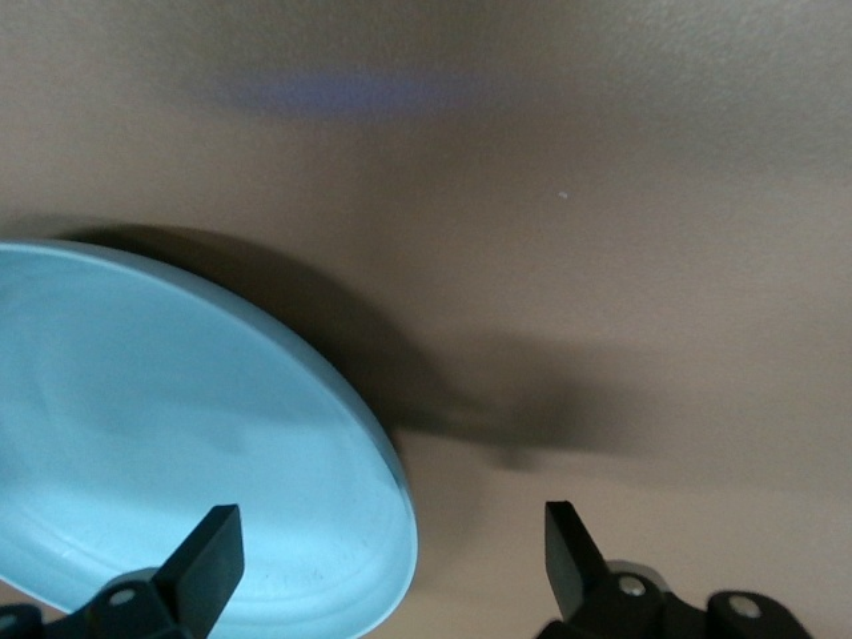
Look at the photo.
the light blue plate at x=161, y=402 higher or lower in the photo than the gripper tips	higher
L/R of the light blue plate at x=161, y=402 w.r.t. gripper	left
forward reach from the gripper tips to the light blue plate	0.022 m
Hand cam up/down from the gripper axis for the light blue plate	up
